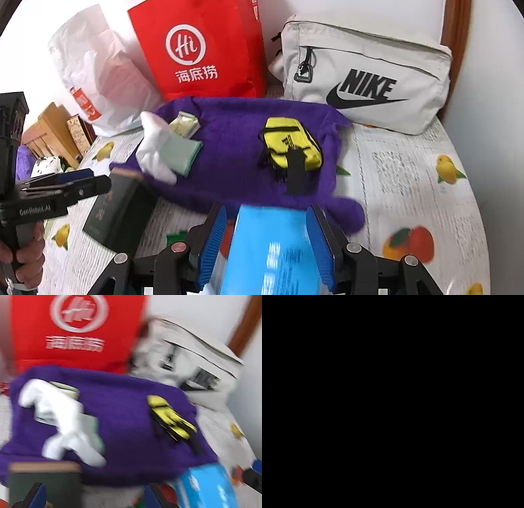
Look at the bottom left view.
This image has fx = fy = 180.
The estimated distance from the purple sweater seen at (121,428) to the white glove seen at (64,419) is 134 mm.
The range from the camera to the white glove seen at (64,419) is 186 mm.
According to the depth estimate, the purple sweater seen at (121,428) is 303 mm from the camera.
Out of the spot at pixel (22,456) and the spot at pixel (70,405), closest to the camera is the spot at pixel (22,456).
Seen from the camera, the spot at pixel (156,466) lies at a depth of 232 mm.
